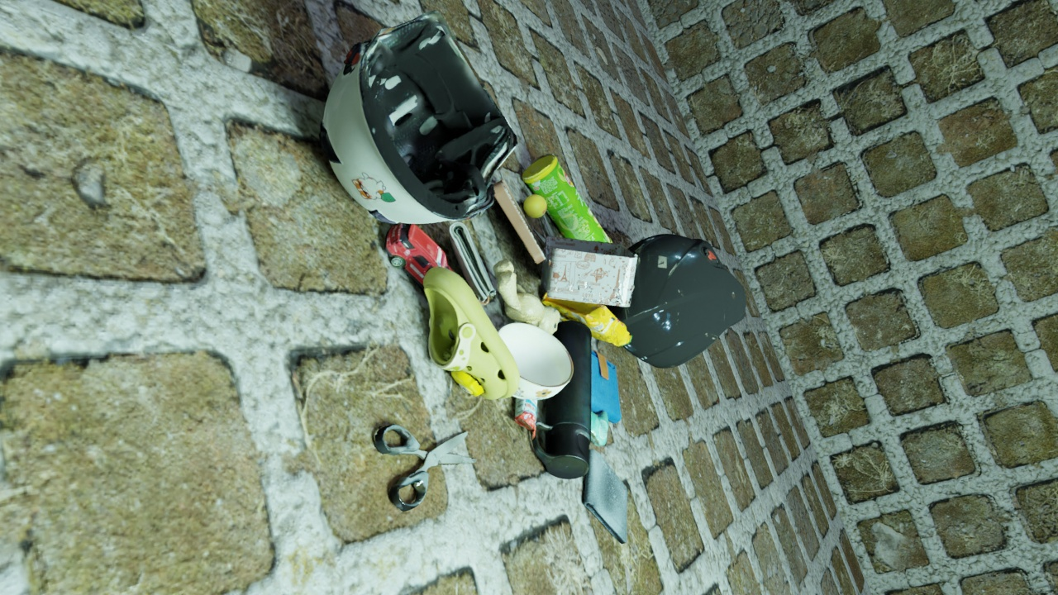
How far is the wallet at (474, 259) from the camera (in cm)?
98.4
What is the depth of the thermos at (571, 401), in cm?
109.8
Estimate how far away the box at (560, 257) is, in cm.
117.0
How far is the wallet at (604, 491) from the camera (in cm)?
114.6
